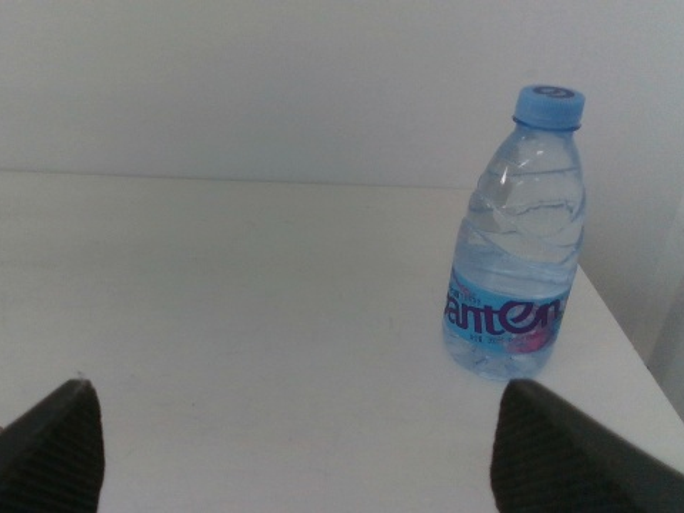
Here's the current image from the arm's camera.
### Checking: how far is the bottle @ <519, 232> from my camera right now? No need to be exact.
34 centimetres

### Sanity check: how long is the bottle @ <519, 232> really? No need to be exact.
17 centimetres

